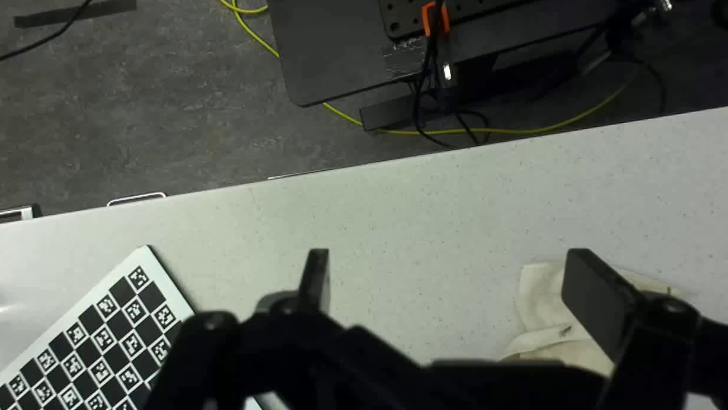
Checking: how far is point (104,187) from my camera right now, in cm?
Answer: 159.1 centimeters
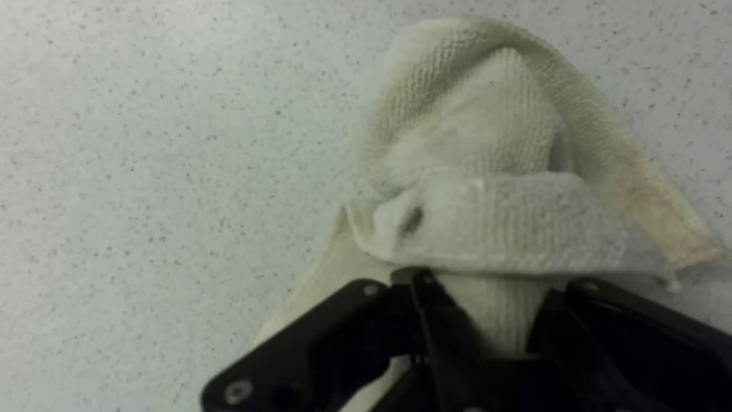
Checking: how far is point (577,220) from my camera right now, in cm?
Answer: 12.3 centimeters
